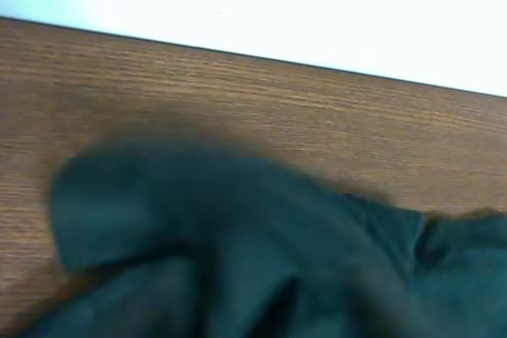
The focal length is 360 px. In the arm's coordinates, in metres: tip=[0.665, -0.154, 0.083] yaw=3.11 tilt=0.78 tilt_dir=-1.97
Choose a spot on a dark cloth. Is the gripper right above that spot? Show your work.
Dark cloth: at (250, 257)
Spot straight below the gripper: (208, 258)
Gap right in the picture ~ 0.019 m
Gap up in the picture ~ 0.001 m
Picture right, in the arm's axes = (cos(yaw), sin(yaw)) = (cos(3.11), sin(3.11)) = (-1.000, 0.032)
Picture up, in the arm's axes = (-sin(yaw), cos(yaw)) = (-0.032, -1.000)
Move = gap right * picture right + gap up * picture up = 0.019 * (-1.000, 0.032) + 0.001 * (-0.032, -1.000) = (-0.019, 0.000) m
New position = tip + move = (0.665, -0.154) + (-0.019, 0.000) = (0.646, -0.154) m
Length of the move = sqrt((-0.019)**2 + 0.000**2) = 0.019 m
Lined up (within 0.02 m)? 0.019 < 0.02, so yes
